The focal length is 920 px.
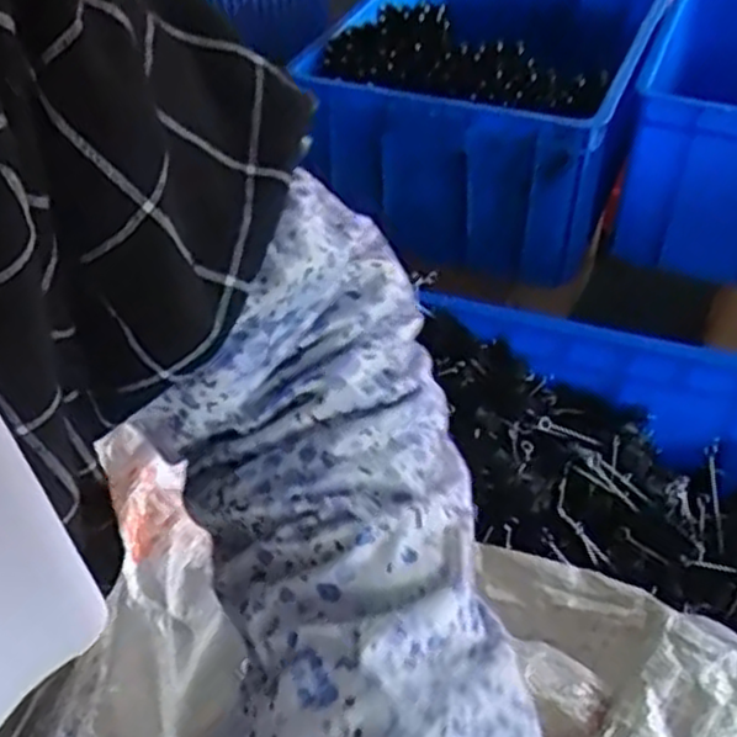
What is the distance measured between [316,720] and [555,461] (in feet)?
1.915

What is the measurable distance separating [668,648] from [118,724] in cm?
25.7

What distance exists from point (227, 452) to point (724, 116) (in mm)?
1204

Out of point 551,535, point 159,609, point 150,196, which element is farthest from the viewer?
point 551,535

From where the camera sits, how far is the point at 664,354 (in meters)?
0.892

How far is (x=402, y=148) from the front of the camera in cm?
119.7

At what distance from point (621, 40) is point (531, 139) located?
223 mm

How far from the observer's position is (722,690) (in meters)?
0.426

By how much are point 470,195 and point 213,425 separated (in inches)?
36.26

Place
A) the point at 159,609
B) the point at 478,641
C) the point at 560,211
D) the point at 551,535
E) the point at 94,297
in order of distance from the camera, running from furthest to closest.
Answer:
1. the point at 560,211
2. the point at 551,535
3. the point at 159,609
4. the point at 478,641
5. the point at 94,297

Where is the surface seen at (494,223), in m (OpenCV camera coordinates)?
(0.160, -0.184, 1.182)

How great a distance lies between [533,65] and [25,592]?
3.508ft

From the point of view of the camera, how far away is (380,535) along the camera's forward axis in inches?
10.49

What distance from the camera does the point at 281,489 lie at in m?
0.279

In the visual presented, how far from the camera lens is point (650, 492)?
0.772 meters

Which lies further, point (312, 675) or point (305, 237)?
point (305, 237)

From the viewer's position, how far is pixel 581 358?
0.913 meters

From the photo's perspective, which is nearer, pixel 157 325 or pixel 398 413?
pixel 157 325

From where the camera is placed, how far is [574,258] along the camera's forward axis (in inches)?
48.49

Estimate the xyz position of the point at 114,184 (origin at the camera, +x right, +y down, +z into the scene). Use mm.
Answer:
(-62, -45, 221)

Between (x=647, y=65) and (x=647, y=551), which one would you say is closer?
(x=647, y=551)

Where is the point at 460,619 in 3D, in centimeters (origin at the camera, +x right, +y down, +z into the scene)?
(2.6, 7.2, 26.6)

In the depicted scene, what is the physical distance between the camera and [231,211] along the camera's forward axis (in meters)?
0.262
